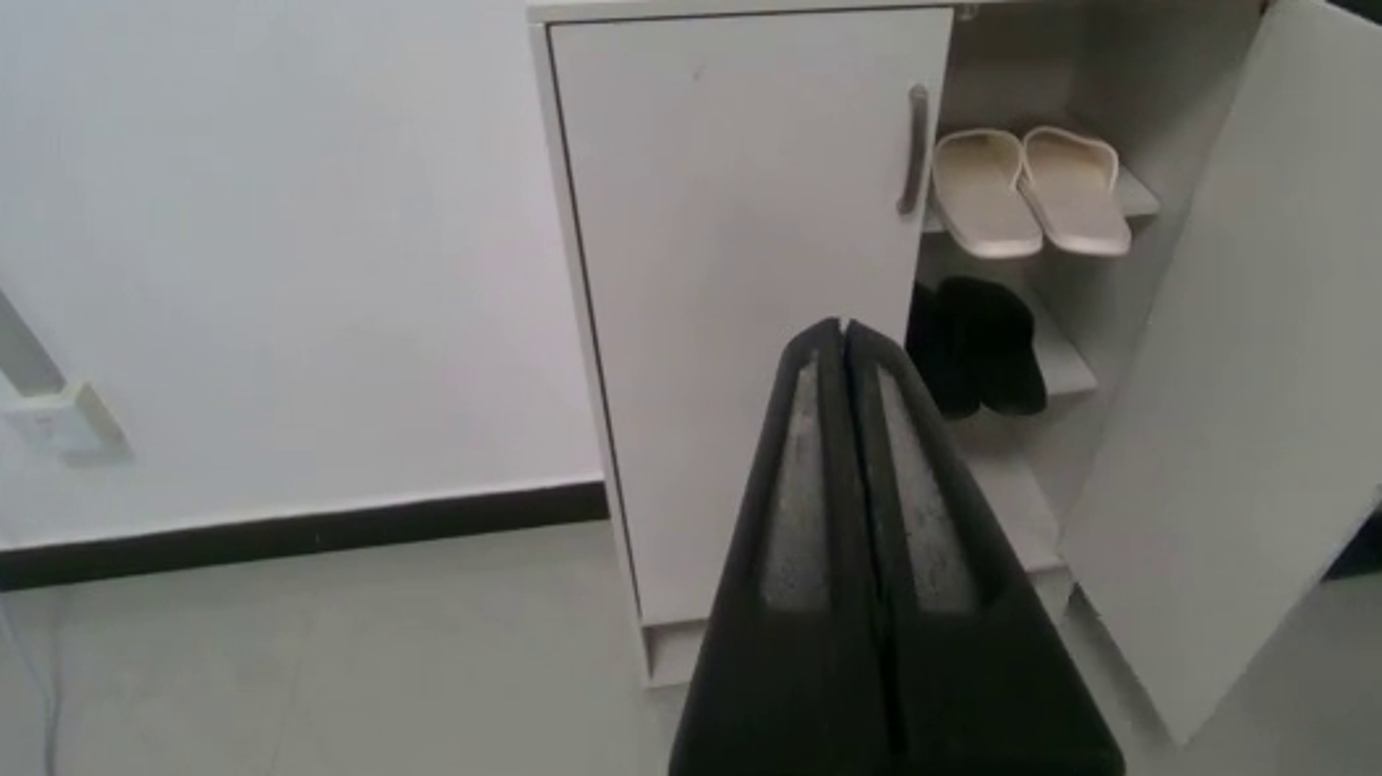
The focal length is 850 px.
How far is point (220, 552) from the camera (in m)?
1.12
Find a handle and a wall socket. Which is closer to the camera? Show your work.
Handle: pixel (918, 90), depth ~ 55.8 cm
Wall socket: pixel (64, 424), depth ~ 92.6 cm
Comparison: 55.8 < 92.6
Closer to the camera: handle
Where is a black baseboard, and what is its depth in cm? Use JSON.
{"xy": [476, 516], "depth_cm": 116.0}
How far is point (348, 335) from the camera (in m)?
0.94
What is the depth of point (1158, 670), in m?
0.91
